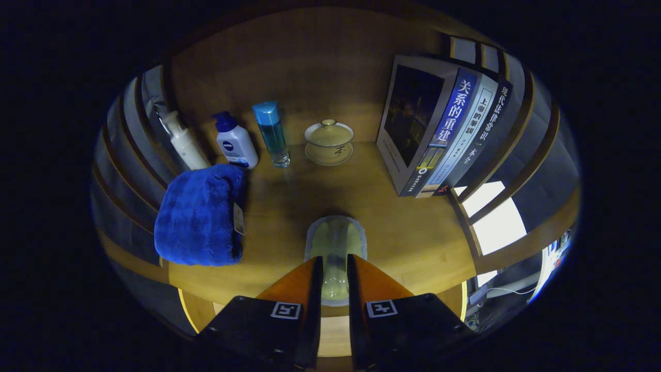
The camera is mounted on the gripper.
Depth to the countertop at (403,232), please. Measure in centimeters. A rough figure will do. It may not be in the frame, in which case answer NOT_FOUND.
24
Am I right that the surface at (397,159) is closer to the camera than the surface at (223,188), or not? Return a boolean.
False
